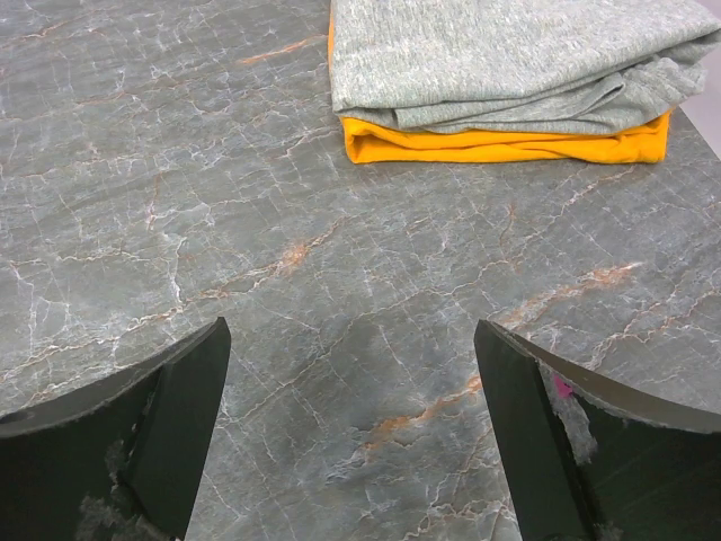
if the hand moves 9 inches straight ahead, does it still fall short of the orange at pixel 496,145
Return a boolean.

false

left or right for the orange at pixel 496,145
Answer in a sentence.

To reach the orange at pixel 496,145, the hand has to go right.

